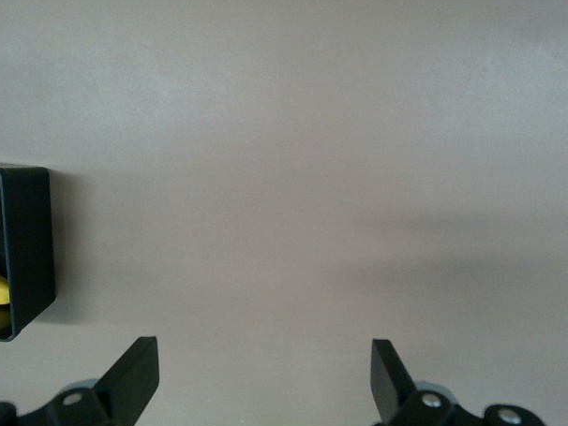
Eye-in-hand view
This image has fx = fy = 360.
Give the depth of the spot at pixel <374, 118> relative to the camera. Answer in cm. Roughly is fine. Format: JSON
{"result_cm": 52}
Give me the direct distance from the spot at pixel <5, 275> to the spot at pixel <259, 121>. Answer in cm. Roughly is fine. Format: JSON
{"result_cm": 46}
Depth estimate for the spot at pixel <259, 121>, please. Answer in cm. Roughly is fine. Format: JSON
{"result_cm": 53}
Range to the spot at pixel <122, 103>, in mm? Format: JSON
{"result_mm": 529}
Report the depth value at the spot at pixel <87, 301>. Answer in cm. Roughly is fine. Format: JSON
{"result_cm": 59}
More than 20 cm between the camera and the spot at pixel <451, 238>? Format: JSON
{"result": true}
